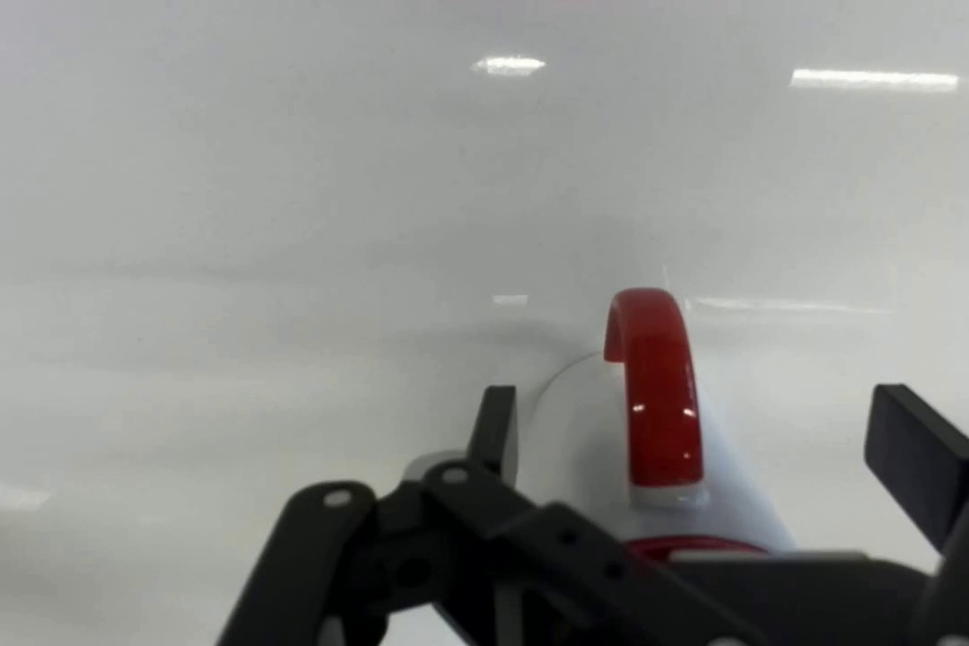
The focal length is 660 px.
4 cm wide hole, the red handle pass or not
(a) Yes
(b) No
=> a
